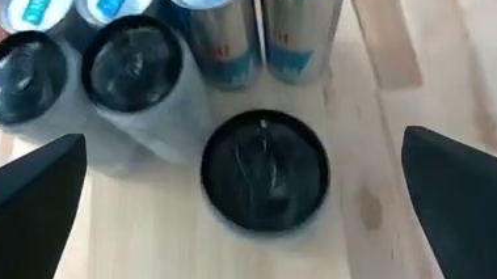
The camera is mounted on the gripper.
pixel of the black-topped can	(266,167)
